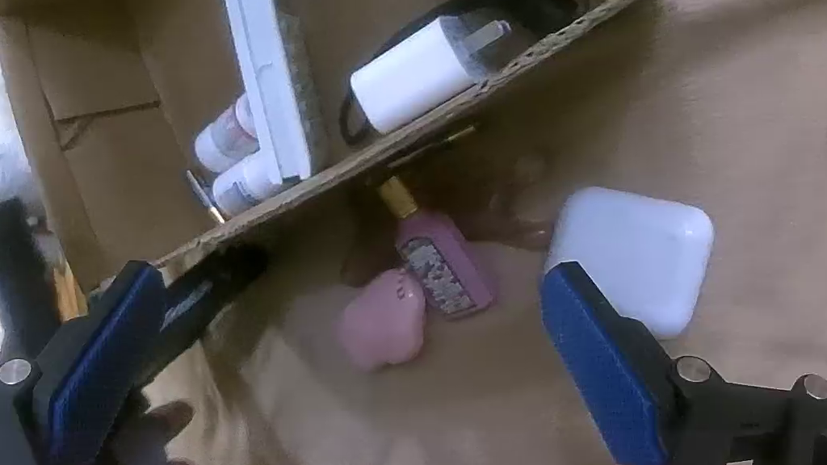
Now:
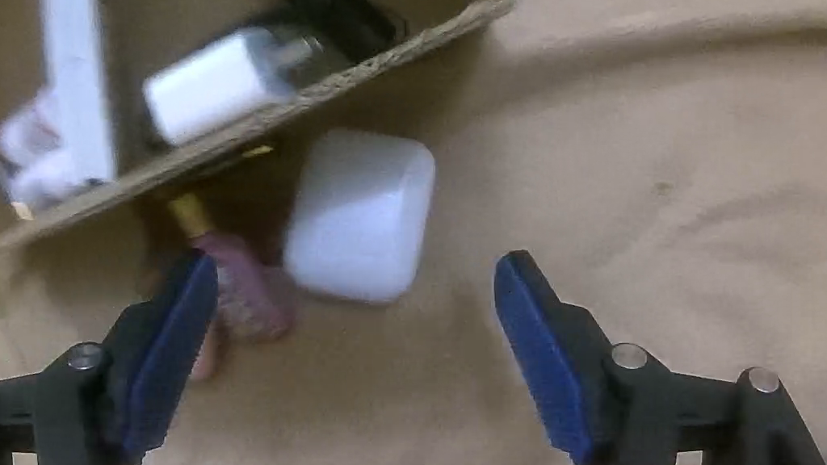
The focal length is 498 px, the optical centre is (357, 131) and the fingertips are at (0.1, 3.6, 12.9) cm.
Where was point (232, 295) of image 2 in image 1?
[439, 272]
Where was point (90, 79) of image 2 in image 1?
[282, 83]
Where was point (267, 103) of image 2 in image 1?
[468, 84]
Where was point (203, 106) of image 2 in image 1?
[406, 95]
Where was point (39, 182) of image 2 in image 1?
[237, 185]
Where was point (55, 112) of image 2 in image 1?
[250, 118]
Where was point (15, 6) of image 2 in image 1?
[194, 26]
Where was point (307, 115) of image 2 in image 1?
[503, 94]
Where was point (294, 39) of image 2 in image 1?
[484, 22]
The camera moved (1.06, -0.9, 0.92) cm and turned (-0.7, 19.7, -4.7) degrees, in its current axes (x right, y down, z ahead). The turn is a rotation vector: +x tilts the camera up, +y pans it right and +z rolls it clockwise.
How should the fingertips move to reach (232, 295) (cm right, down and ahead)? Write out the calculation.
Match in image 1: (439, 272)
Lens distortion: too large to triangulate
Estimated depth ≈ 17.0 cm
Right of the camera ≈ -4.5 cm
Down from the camera ≈ 6.0 cm
From the fingertips = (right, down, depth) − fingertips = (-4.5, 6.0, 17.0) − (0.1, 3.6, 12.9) = (-4.6, 2.4, 4.1) cm
Would the fingertips close on that exact spot? no
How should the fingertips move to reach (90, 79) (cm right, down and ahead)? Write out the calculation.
Match in image 1: (282, 83)
Lens distortion: too large to triangulate
Estimated depth ≈ 17.8 cm
Right of the camera ≈ -10.7 cm
Down from the camera ≈ -2.1 cm
From the fingertips = (right, down, depth) − fingertips = (-10.7, -2.1, 17.8) − (0.1, 3.6, 12.9) = (-10.8, -5.7, 4.9) cm
Would the fingertips close on that exact spot? no
